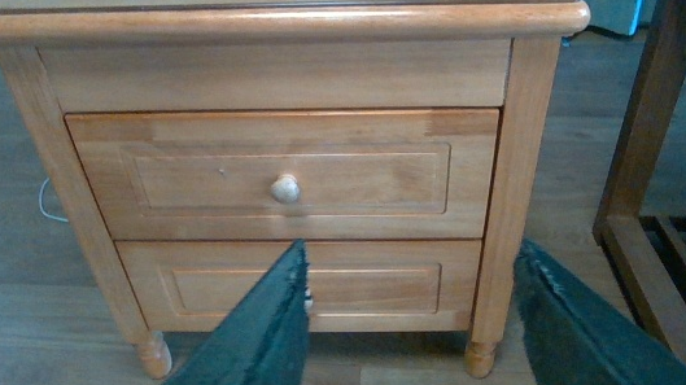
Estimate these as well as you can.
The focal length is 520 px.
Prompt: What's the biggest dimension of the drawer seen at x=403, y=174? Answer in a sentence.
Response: The length of the drawer seen at x=403, y=174 is about 365 millimetres.

